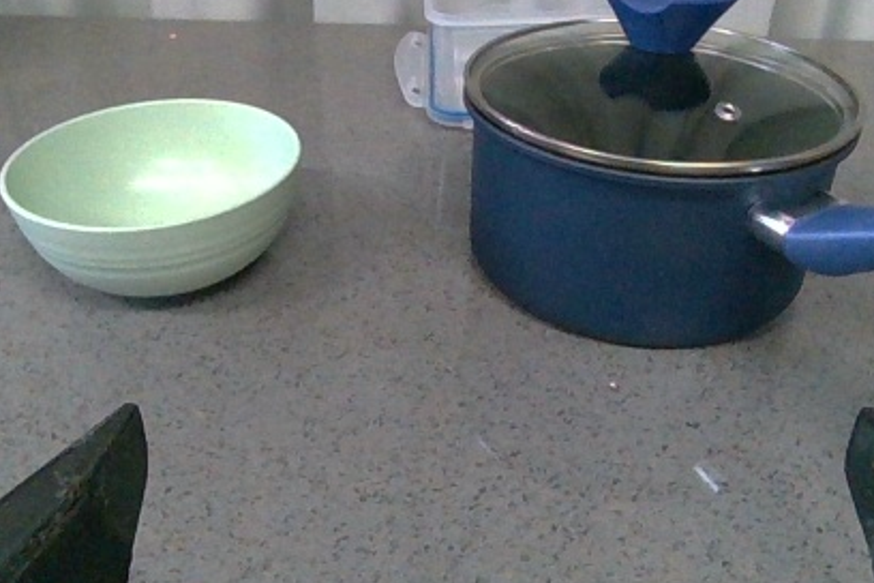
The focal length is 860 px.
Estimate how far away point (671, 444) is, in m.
0.32
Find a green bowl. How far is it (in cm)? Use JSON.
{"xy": [144, 196], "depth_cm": 44.7}
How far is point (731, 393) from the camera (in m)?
0.34
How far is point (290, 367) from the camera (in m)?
0.35
